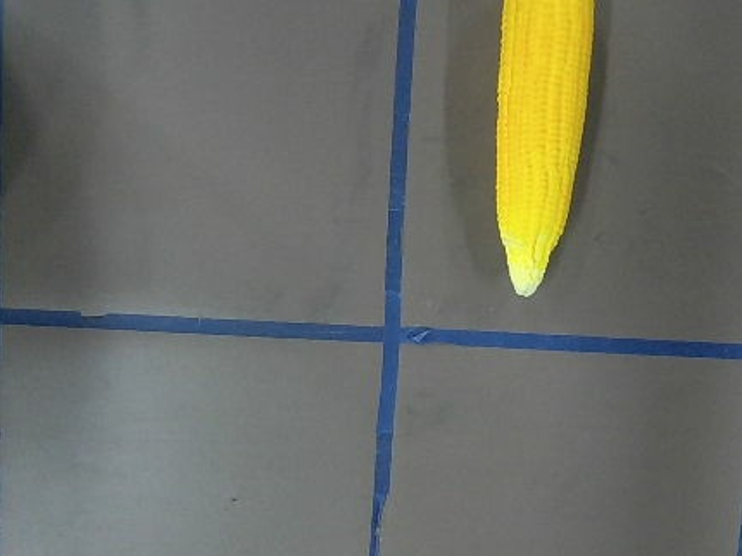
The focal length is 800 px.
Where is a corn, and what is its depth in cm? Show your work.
Position in the image: (547, 0)
Edge pixels: (497, 122), (581, 127)
Span in the image = √((581 - 497)² + (127 - 122)²) = 84 px
True span ≈ 4.7 cm
Depth = focal length × true span / span in the image = 800 × 4.7 / 84 = 44.8 cm
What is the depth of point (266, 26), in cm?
47.3
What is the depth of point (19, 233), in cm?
48.4
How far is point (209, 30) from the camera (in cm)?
47.3
